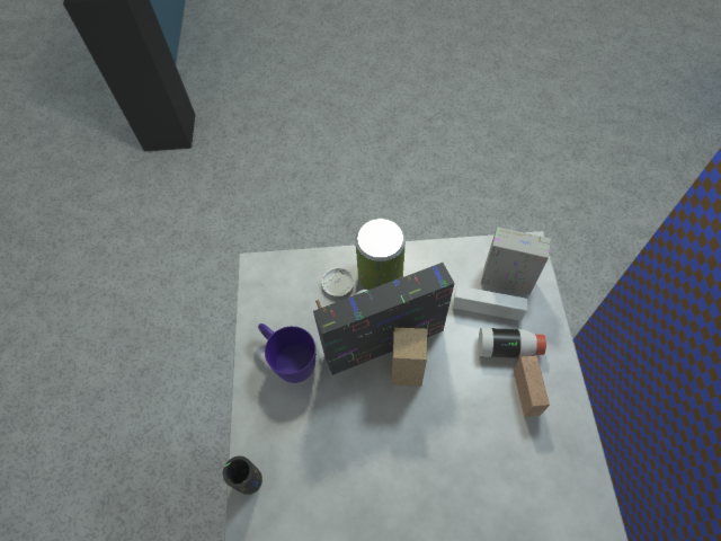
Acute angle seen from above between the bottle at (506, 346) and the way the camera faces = 83°
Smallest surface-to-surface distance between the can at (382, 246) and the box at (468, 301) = 9 centimetres
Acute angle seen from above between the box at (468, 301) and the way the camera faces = 73°
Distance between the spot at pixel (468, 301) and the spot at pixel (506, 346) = 9 centimetres
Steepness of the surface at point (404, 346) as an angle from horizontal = 0°
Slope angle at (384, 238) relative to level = 0°
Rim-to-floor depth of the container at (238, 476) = 6 centimetres
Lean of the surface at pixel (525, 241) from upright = 90°
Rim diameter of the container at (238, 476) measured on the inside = 3 centimetres
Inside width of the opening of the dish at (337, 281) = 5 centimetres
